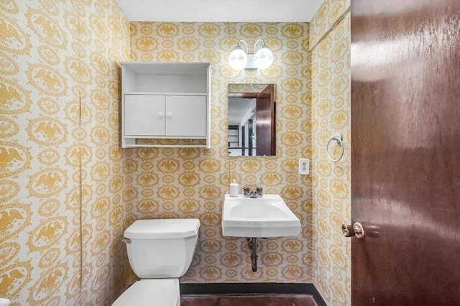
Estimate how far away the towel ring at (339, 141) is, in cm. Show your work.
Opposite edges: (332, 135), (337, 161)
Real span ≈ 17.0 cm
Span in the image = √((337 − 332)² + (161 − 135)²) = 26 px
Focal length ≈ 210 px
Distance from the camera = focal length × real span ÷ span in the image = 210 × 17.0 ÷ 26 = 137.3 cm
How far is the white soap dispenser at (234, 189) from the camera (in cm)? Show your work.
Opposite edges: (234, 179), (234, 197)
Real span ≈ 14.4 cm
Span in the image = 197 − 179 = 18 px
Distance from the camera = focal length × real span ÷ span in the image = 210 × 14.4 ÷ 18 = 168.0 cm
